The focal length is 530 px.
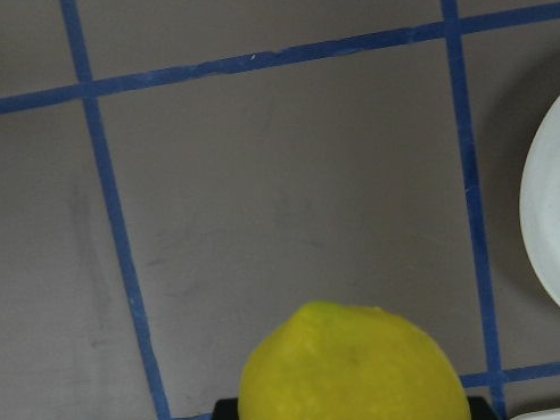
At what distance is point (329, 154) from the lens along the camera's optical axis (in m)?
0.348

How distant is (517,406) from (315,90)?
0.262m

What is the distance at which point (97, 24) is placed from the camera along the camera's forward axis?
1.142 ft

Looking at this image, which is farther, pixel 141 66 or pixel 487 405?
pixel 141 66

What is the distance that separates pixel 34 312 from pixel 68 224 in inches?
2.70

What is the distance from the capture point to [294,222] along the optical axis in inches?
14.03

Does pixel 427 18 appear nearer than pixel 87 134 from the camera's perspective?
Yes

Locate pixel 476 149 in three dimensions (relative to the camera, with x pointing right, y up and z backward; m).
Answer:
(0.128, 0.039, -0.341)

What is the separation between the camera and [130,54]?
1.145 ft

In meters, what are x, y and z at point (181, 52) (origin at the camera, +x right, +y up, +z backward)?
(-0.062, 0.100, -0.346)

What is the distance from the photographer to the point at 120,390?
0.381 metres

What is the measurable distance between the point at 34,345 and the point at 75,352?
29mm

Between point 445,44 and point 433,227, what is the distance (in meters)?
0.117

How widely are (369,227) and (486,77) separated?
0.121m

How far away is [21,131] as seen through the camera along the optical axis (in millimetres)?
361

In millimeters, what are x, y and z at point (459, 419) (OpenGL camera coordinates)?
(47, -55, -134)

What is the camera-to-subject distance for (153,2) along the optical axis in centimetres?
34.4

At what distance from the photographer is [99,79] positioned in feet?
1.157

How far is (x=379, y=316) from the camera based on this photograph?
0.148 m

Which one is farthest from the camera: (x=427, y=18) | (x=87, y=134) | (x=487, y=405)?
(x=87, y=134)

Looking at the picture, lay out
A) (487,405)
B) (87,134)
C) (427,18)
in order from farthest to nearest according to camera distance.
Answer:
(87,134)
(427,18)
(487,405)

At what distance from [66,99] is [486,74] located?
271 mm
